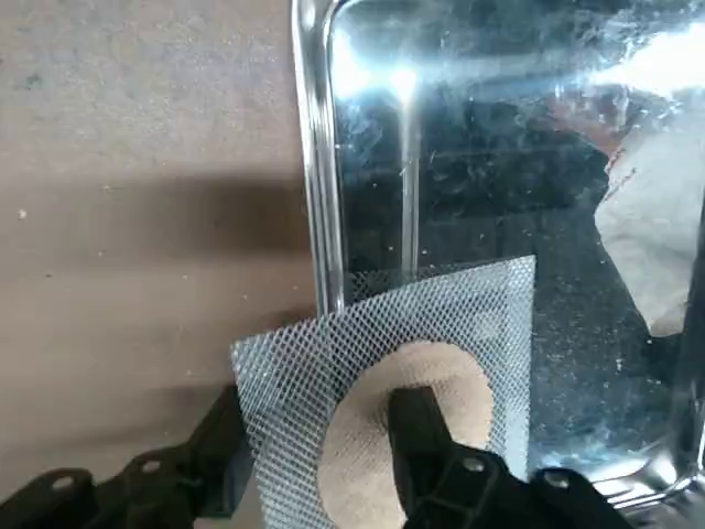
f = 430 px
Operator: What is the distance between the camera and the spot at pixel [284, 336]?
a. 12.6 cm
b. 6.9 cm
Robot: a
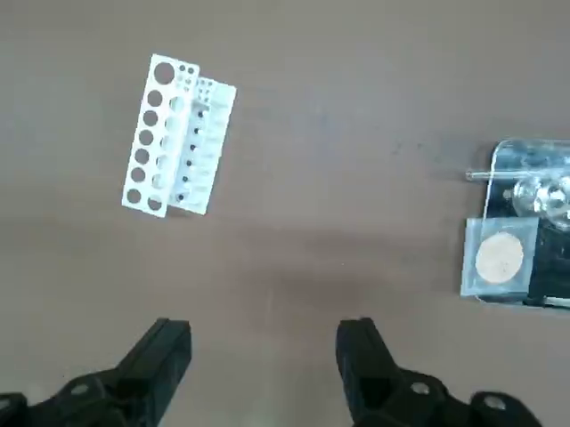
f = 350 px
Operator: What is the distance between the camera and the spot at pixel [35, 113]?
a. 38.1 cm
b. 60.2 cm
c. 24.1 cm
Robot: b
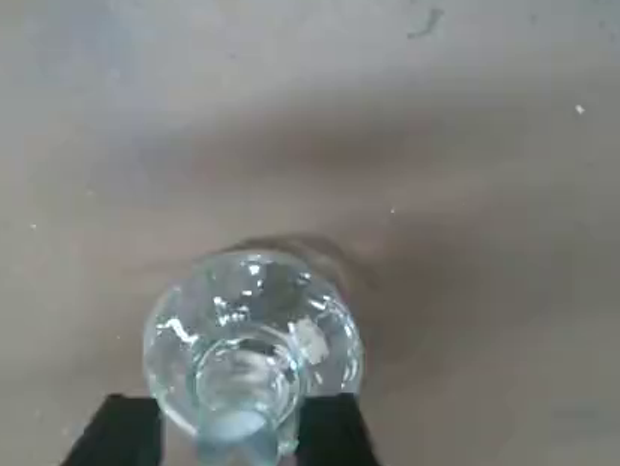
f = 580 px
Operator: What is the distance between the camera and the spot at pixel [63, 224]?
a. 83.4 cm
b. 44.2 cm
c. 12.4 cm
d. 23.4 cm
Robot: d
